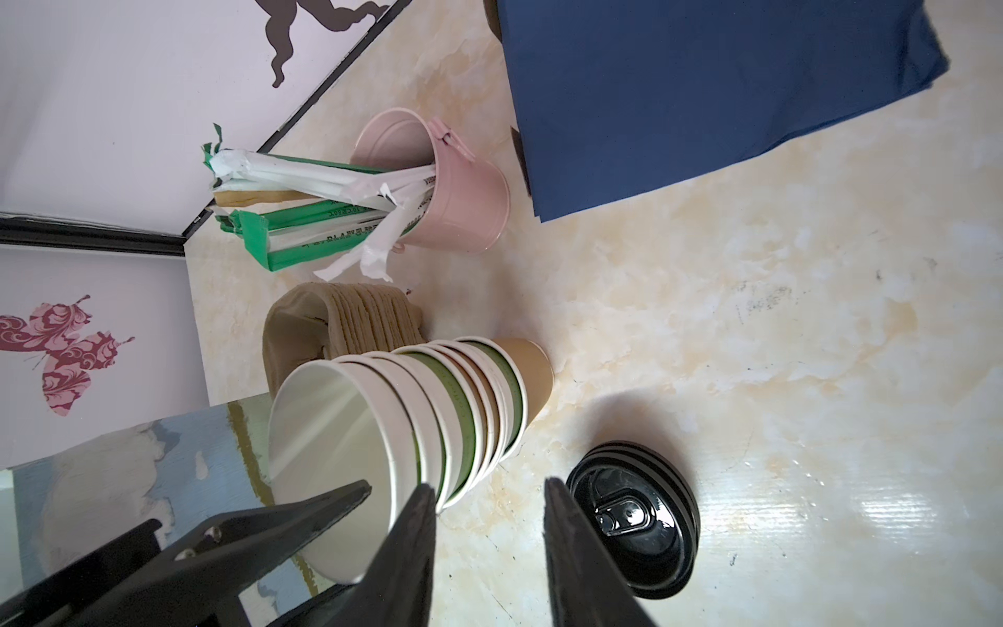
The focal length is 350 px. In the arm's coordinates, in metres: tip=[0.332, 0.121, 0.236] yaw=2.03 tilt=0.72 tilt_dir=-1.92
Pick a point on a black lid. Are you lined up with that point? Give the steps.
Black lid: at (628, 488)
Where the gripper would land if it went straight down: (635, 376)
Gap right in the image ≈ -0.001 m
Gap up in the image ≈ -0.076 m
Image right, in the arm's axes = (cos(yaw), sin(yaw)) = (cos(2.03), sin(2.03)) = (-0.443, 0.896)
Image up, in the arm's axes = (-sin(yaw), cos(yaw)) = (-0.896, -0.443)
Move = gap right * image right + gap up * image up = -0.001 * (-0.443, 0.896) + (-0.076) * (-0.896, -0.443) = (0.069, 0.033) m
New position = tip + move = (0.332, 0.121) + (0.069, 0.033) = (0.401, 0.154) m
Length of the move = sqrt(0.069^2 + 0.033^2) = 0.076 m
Lined up (within 0.02 m)? 0.076 >= 0.02, so no
